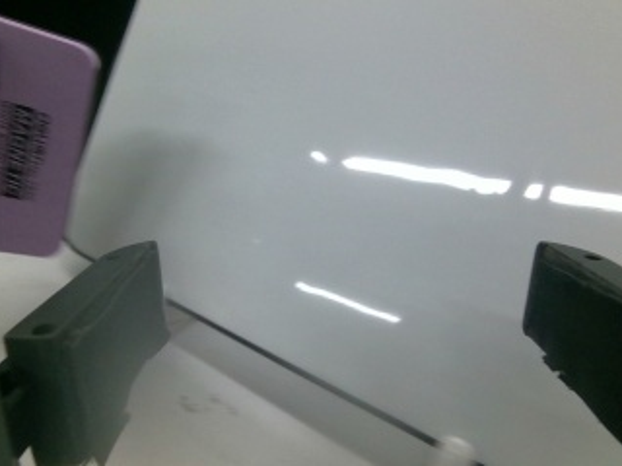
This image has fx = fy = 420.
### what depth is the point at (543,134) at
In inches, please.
Looks like 6.3 in.

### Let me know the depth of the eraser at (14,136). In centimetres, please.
That's 19.3 cm.

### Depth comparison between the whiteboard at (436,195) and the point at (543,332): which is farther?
The whiteboard at (436,195) is the more distant one.

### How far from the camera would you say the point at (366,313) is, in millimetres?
Somewhere near 178 mm.

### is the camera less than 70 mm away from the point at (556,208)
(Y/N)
N

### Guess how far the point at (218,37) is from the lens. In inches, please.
Close to 10.1 in.

